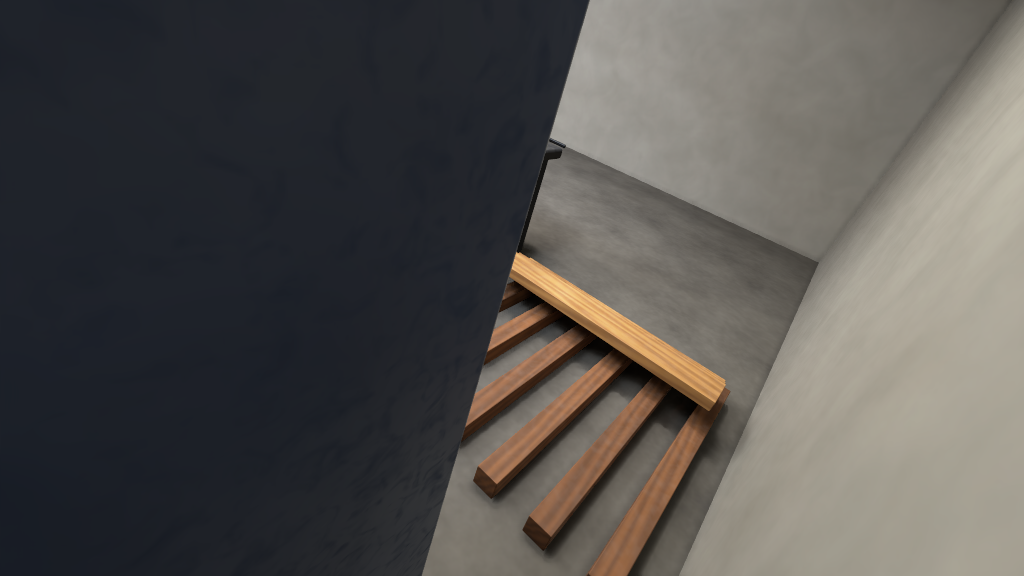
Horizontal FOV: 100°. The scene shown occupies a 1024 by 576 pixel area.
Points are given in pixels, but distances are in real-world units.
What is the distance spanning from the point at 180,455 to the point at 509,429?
176.5 centimetres

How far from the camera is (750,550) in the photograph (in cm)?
103.6

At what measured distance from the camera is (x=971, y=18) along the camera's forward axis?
3.70 m

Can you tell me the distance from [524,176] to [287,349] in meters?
0.20

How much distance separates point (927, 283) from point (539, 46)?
1308 millimetres

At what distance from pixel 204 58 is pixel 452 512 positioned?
1645mm

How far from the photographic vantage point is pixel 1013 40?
7.248ft

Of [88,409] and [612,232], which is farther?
[612,232]

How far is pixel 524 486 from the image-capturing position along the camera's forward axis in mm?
1688

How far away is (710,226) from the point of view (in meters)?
4.99

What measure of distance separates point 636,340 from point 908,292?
3.684ft

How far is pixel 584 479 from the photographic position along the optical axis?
1.66 metres

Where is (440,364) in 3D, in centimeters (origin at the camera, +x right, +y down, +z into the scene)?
(-6.3, 6.8, 38.2)

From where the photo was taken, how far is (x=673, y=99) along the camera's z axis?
5.34 m

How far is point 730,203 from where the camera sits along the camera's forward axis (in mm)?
5279

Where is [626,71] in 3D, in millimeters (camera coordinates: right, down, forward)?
(1481, -2800, 5598)

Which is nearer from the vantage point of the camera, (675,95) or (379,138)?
(379,138)

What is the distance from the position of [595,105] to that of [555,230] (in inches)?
121.12

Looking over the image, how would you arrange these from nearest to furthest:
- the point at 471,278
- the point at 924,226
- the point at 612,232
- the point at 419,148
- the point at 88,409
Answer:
the point at 88,409, the point at 419,148, the point at 471,278, the point at 924,226, the point at 612,232

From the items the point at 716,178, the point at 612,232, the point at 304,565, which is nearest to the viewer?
the point at 304,565

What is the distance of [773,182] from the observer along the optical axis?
4938 mm

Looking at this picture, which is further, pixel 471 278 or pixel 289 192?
pixel 471 278

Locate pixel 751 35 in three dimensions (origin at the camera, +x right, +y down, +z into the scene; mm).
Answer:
(2587, -2728, 4676)
